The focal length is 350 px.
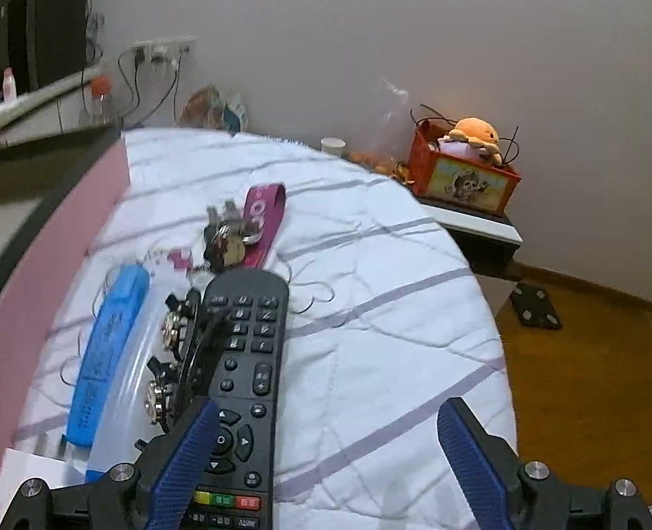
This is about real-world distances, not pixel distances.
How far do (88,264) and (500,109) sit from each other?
122.0 cm

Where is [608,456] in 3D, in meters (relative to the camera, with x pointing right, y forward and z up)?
(1.051, 0.806, -0.651)

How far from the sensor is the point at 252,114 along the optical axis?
1.066 m

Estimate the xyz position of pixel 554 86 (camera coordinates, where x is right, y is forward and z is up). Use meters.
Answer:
(0.779, 0.899, 0.656)

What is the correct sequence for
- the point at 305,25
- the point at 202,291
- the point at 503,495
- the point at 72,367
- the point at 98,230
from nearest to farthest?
the point at 503,495 < the point at 72,367 < the point at 202,291 < the point at 98,230 < the point at 305,25

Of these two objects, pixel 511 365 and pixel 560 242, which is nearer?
pixel 511 365

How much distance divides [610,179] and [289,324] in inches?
62.18

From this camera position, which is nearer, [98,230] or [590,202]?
[98,230]

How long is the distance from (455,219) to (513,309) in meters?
0.619

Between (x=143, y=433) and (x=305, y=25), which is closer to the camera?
(x=143, y=433)

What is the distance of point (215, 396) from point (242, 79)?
1110mm

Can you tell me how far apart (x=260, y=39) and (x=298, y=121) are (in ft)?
1.035

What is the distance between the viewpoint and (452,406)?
0.094 meters

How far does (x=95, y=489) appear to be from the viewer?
54mm

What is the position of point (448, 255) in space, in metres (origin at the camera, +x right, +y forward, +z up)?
(0.091, 0.247, 0.009)

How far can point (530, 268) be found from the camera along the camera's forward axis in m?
1.419

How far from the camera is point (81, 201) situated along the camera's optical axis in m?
0.189

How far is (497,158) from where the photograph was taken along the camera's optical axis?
942mm

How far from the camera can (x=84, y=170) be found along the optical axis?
19.0 cm

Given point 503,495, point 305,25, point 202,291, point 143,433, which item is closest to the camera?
point 503,495

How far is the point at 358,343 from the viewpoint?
0.173 m

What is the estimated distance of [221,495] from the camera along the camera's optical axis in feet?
0.320

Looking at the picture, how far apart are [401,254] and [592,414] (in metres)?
1.310
